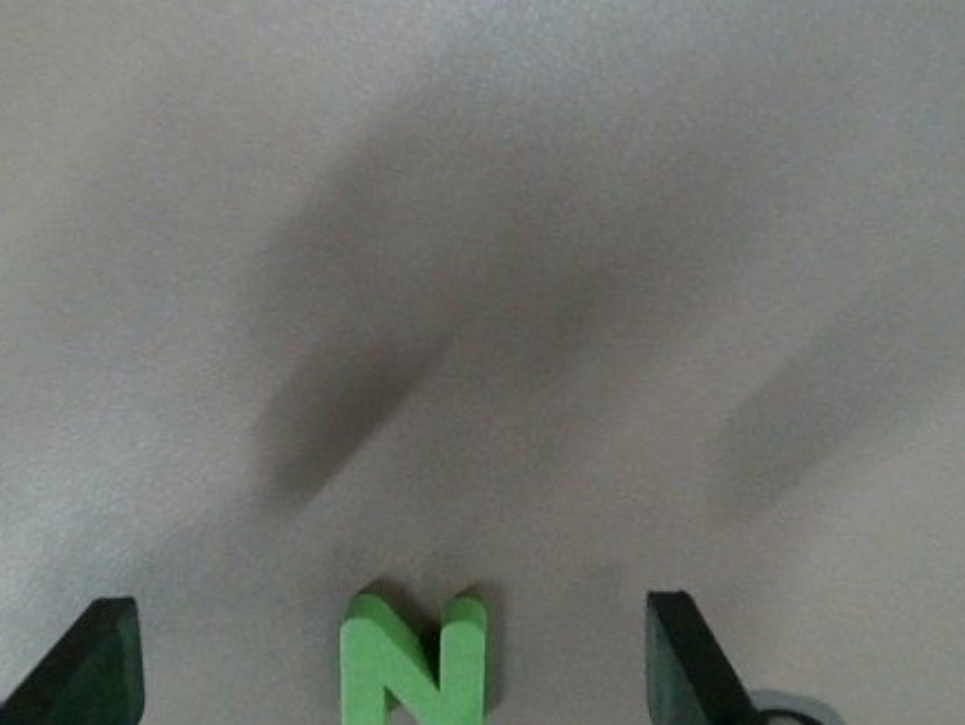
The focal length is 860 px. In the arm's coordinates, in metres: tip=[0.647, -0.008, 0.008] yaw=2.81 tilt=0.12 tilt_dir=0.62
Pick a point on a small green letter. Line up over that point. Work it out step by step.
Small green letter: pixel (381, 652)
Going straight down, the gripper lands at: (402, 575)
Offset right in the picture ≈ -0.004 m
Offset up in the picture ≈ -0.013 m
Picture right, in the arm's axes = (cos(yaw), sin(yaw)) = (cos(2.81), sin(2.81)) = (-0.946, 0.326)
Picture up, in the arm's axes = (-sin(yaw), cos(yaw)) = (-0.326, -0.946)
Move = offset right * picture right + offset up * picture up = -0.004 * (-0.946, 0.326) + (-0.013) * (-0.326, -0.946) = (0.008, 0.011) m
Goal = tip + move = (0.647, -0.008) + (0.008, 0.011) = (0.655, 0.003) m
Distance to move = sqrt(0.008^2 + 0.011^2) = 0.014 m
Lined up to begin with (within 0.02 m)? 0.014 < 0.02, so yes
